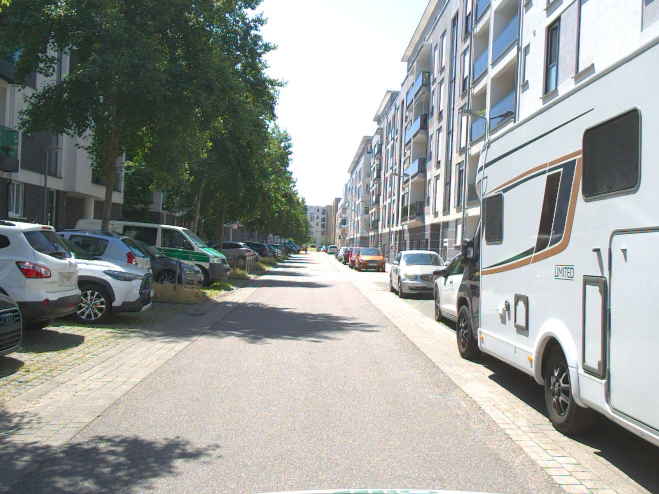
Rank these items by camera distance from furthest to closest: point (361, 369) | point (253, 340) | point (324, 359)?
point (253, 340) → point (324, 359) → point (361, 369)

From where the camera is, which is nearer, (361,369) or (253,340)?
(361,369)

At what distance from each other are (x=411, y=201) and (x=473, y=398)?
42.5 metres

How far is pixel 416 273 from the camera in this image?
2016cm

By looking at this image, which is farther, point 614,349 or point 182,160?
point 182,160

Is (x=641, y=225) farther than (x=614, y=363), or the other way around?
(x=614, y=363)

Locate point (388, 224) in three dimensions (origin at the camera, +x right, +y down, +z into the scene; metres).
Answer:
(5.79, -2.12, 64.86)

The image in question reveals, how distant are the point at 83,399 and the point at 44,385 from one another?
0.86m

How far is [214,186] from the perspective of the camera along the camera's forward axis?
31523 mm

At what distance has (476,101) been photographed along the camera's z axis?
3258 centimetres

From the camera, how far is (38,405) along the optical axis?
6342mm

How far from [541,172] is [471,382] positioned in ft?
9.07

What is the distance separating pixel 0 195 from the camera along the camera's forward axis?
2282 cm

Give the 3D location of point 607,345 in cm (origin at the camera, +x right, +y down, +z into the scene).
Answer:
(201, 68, 475)

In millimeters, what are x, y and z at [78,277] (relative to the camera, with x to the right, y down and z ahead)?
(-3933, 453, 10581)

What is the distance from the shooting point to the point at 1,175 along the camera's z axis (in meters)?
22.6

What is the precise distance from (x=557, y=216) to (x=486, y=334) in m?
2.57

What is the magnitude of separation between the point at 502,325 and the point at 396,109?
58.8 m

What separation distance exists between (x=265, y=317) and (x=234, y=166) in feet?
53.6

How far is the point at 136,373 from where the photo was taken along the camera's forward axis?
25.5 ft

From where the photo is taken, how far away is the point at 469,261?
8.81m

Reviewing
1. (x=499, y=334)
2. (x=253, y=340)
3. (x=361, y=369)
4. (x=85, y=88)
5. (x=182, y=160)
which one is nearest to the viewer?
(x=499, y=334)

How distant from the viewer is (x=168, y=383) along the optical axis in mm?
7258
